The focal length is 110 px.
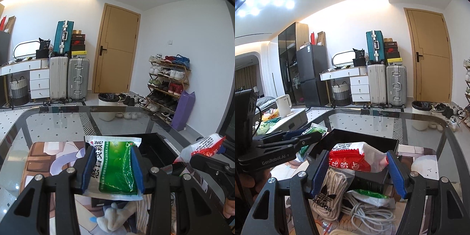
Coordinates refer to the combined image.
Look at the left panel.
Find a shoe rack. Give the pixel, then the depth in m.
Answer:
(168, 85), 1.526 m

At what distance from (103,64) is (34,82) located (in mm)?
1435

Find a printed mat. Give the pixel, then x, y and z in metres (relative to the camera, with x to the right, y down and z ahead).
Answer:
(41, 162), at (-0.173, 0.104, 0.196)

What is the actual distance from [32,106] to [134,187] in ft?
6.167

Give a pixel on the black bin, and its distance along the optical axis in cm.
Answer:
(157, 146), 24.2 cm

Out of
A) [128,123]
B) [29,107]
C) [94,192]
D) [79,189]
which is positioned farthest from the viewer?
[29,107]

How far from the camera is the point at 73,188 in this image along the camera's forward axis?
2.38 inches

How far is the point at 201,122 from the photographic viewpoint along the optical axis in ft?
3.996

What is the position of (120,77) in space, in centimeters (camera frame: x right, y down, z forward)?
(7.4, -94.4, 247.9)

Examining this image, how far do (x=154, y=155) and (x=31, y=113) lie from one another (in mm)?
508

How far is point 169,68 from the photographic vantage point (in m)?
1.432

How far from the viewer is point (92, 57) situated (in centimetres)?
198.8

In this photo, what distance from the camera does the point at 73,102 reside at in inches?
68.67

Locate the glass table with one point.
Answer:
[56, 123]

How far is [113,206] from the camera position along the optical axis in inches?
4.98

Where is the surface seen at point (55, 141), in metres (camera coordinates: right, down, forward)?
(-0.180, 0.070, 0.279)

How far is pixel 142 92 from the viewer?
235.1 centimetres

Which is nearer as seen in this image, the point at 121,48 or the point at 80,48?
the point at 80,48

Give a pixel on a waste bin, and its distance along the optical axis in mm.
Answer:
(107, 101), 1197 mm

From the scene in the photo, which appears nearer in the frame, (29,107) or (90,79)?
(29,107)

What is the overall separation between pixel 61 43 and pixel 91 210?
191.4 cm

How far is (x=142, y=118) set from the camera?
558 millimetres
